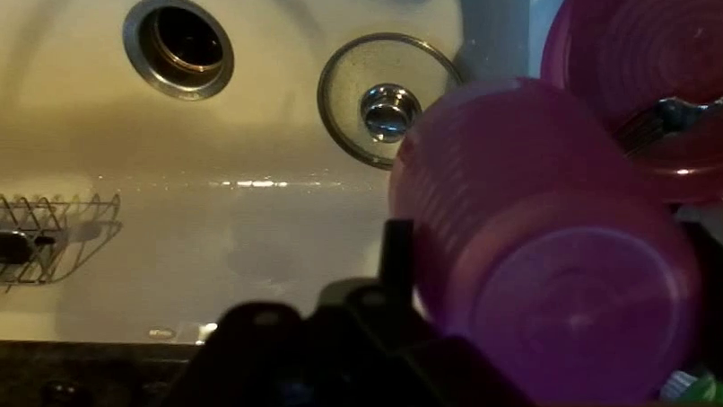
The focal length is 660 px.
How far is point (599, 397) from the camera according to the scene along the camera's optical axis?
0.460 feet

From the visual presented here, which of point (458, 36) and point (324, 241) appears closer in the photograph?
point (458, 36)

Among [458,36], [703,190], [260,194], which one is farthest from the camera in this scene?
[260,194]

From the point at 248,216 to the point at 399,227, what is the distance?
0.63 meters

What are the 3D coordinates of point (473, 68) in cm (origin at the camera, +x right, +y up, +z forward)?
(10.7, 12.9, 62.2)

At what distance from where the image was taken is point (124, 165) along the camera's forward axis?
786mm

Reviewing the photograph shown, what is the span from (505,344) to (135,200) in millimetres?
718

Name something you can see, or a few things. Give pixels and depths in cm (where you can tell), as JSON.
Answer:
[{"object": "wire sponge holder", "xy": [82, 225]}, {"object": "glass lid", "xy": [343, 81]}, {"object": "cup", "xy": [521, 154], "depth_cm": 14.8}, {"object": "fork", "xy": [683, 113], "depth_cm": 37.9}]

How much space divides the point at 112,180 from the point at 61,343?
0.21m

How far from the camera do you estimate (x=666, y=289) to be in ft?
0.44

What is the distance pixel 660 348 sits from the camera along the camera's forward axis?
0.450 feet

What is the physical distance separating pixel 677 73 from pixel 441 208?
0.949ft

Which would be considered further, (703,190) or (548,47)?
(703,190)

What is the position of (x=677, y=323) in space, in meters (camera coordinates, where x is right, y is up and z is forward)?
(0.068, -0.026, 0.136)

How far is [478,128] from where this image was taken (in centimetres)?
16.3

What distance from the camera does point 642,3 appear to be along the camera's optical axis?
1.160 feet

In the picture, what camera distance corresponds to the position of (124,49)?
0.70 metres

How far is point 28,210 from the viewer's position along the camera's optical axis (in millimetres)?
752
